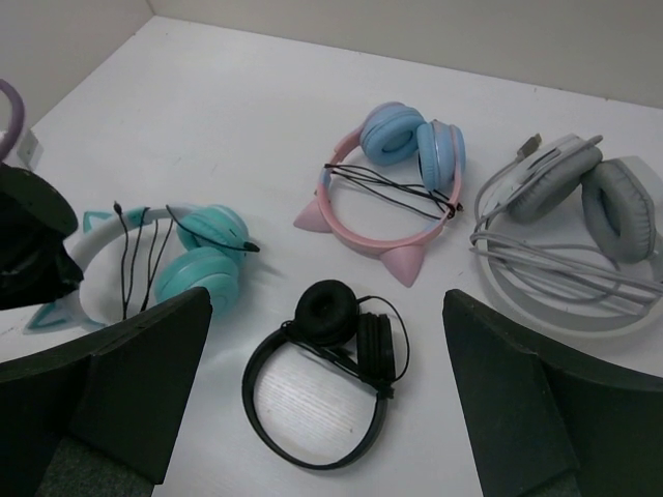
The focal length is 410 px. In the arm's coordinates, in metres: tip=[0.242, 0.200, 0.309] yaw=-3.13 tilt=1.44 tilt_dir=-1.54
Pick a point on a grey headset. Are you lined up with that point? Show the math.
Grey headset: at (565, 176)
Spot straight below the gripper: (374, 419)
Gap right in the picture ≈ 0.209 m
Gap up in the picture ≈ 0.222 m
Picture right, in the arm's axes = (cos(yaw), sin(yaw)) = (cos(-3.13), sin(-3.13)) = (-1.000, -0.012)
Picture up, in the arm's axes = (-sin(yaw), cos(yaw)) = (0.012, -1.000)
Move = gap right × picture right + gap up × picture up = 0.209 × (-1.000, -0.012) + 0.222 × (0.012, -1.000) = (-0.206, -0.225) m
Goal = tip + move = (0.242, 0.200) + (-0.206, -0.225) = (0.036, -0.025) m
Length of the move = √((-0.206)² + (-0.225)²) = 0.305 m
Lined up (within 0.02 m)? 0.305 ≥ 0.02, so no
